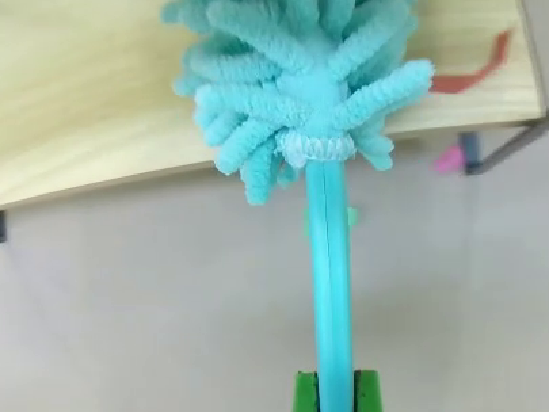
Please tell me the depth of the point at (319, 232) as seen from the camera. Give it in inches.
Roughly 5.1 inches
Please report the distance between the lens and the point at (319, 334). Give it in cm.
Roughly 12.6 centimetres
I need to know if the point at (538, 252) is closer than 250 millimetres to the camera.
Nope
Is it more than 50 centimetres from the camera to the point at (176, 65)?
Nope
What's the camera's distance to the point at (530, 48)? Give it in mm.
Roughly 163 millimetres
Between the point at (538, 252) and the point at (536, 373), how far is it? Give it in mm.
Roughly 89 millimetres
